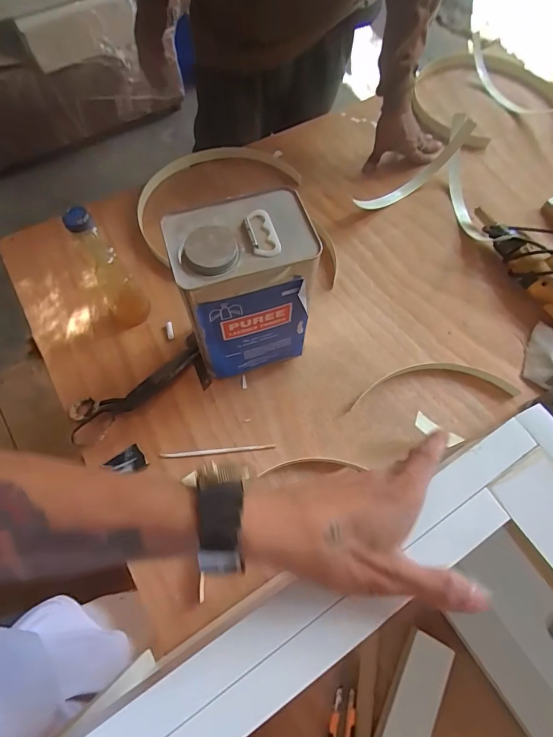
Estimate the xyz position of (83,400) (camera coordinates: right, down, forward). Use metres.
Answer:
(-0.290, 0.048, 0.587)

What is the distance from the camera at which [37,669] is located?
0.296m

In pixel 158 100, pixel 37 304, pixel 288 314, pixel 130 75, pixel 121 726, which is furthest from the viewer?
pixel 158 100

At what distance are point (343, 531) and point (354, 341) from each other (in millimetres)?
453

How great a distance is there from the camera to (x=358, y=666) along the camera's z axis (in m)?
0.461

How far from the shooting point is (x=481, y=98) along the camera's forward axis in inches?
34.78

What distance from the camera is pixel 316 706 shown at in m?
0.453

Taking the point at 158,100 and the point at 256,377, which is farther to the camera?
the point at 158,100

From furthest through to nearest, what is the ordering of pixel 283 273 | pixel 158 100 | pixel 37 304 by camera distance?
pixel 158 100
pixel 37 304
pixel 283 273

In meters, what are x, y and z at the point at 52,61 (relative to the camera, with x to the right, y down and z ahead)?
(-0.880, -1.208, 1.540)

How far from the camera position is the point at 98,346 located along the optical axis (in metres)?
0.620

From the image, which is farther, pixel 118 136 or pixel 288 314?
pixel 118 136

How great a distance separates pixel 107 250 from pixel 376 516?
461 mm

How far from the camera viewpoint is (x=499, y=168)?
805 mm

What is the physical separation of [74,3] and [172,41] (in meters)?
0.343

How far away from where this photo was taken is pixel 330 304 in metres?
0.659

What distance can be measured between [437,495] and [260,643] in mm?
138

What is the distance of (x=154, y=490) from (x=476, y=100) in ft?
3.577

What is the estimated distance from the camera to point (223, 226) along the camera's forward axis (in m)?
0.418

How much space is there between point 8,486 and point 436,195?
2.613ft

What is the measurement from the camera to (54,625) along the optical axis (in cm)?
41.4

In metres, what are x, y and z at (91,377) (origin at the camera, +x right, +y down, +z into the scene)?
(-0.283, 0.013, 0.599)

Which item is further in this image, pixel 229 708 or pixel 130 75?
pixel 130 75
